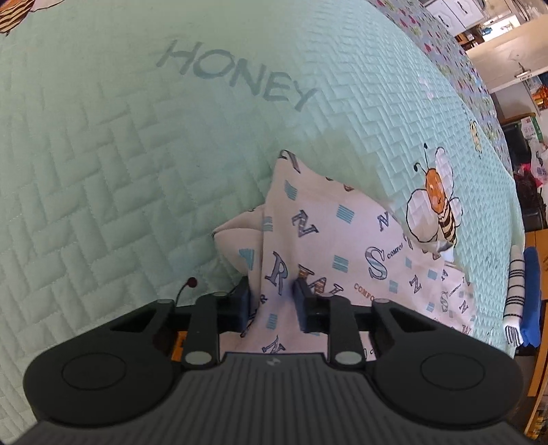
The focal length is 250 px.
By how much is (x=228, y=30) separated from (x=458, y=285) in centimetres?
38.6

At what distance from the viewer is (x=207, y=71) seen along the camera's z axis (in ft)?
0.553

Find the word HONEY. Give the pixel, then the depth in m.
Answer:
[236, 79], 0.180 m

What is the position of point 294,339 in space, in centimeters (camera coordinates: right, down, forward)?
(1.0, 6.9, 14.3)

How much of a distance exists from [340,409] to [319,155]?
0.192 meters

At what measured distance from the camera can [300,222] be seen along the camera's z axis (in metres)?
0.155

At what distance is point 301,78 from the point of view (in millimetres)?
213

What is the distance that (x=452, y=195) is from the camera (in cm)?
33.7

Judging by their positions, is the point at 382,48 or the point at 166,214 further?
the point at 382,48

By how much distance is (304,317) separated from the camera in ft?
0.309

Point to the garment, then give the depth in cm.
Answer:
(329, 240), 16.3 cm

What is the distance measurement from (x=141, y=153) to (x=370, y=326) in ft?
0.508

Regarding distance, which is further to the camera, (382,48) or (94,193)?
(382,48)

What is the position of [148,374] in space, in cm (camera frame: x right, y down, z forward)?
(-3.0, 3.5, 4.7)

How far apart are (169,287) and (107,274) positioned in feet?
0.126

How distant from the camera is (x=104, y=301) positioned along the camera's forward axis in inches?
4.63

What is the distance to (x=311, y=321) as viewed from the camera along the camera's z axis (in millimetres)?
93

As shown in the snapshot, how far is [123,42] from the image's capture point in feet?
0.446

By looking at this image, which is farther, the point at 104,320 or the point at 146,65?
the point at 146,65
